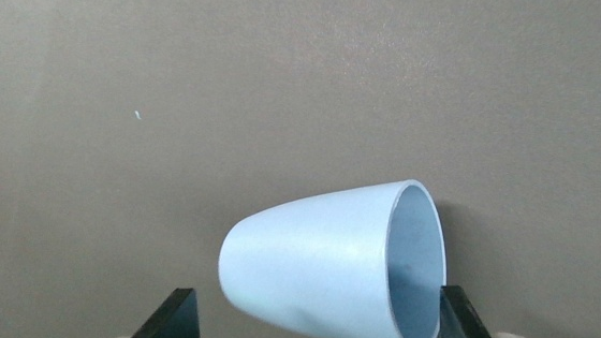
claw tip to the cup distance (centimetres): 2.2
